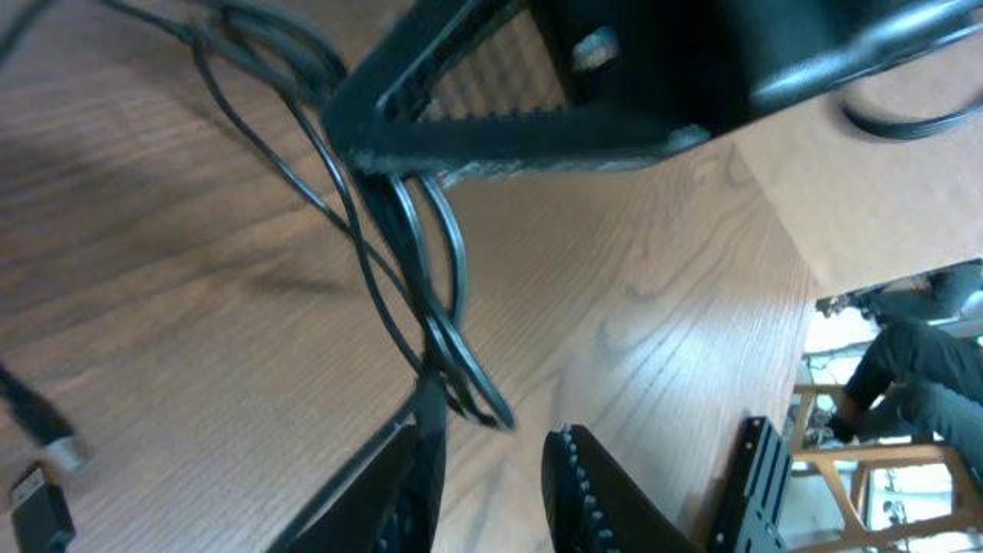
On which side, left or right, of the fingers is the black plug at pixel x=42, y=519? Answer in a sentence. Measured against the claw, the black plug at pixel x=42, y=519 lies left.
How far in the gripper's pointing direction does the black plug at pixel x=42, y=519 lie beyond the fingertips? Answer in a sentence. Projected onto the approach axis, the distance from the fingertips to the black plug at pixel x=42, y=519 comes to 57 millimeters.
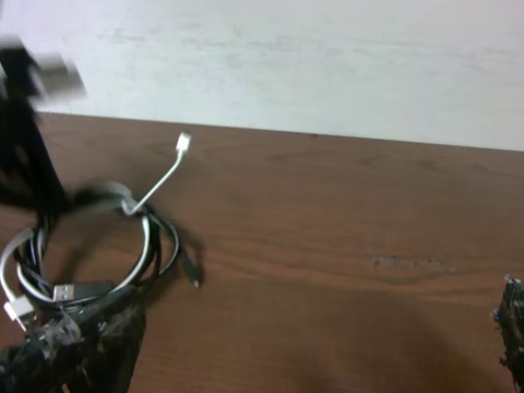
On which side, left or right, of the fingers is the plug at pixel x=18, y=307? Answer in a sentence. Measured against the claw, the plug at pixel x=18, y=307 lies left.
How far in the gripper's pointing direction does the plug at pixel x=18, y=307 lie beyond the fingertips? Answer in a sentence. Projected onto the approach axis, the distance from the fingertips to the plug at pixel x=18, y=307 comes to 142 millimeters.
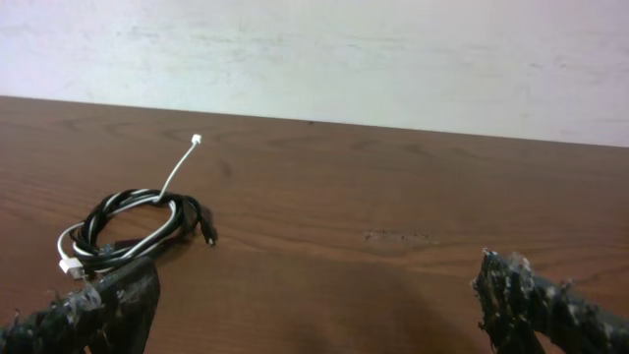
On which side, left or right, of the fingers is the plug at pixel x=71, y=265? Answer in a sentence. Measured against the claw, the plug at pixel x=71, y=265 lies left.
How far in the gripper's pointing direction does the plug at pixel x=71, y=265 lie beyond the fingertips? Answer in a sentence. Projected onto the approach axis, the distance from the fingertips to the plug at pixel x=71, y=265 comes to 147 millimeters.
